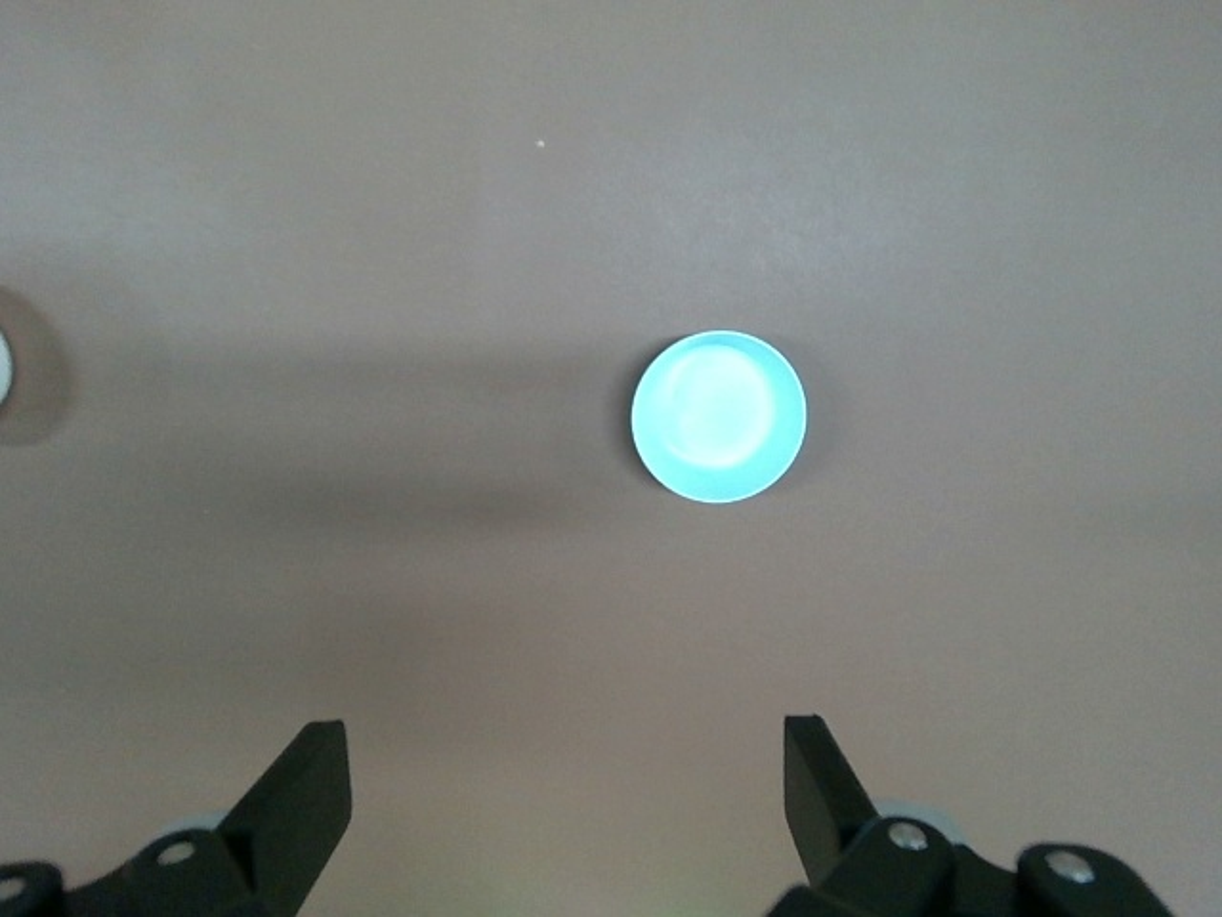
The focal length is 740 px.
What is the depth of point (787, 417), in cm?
52.4
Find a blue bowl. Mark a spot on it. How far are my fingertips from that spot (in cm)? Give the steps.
Where the fingertips would meet: at (567, 730), depth ~ 16.4 cm
Blue bowl: at (720, 419), depth ~ 54.1 cm
Ahead = object depth - fingertip depth = 54.1 - 16.4 = 37.7 cm
Right of the fingertips ~ 8.7 cm
Down from the fingertips ~ -9.1 cm
Distance = sqrt(ahead**2 + right**2 + down**2) = sqrt(37.7**2 + 8.7**2 + (-9.1)**2) = 39.7 cm
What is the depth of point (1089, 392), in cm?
53.3
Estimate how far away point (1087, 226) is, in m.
0.506
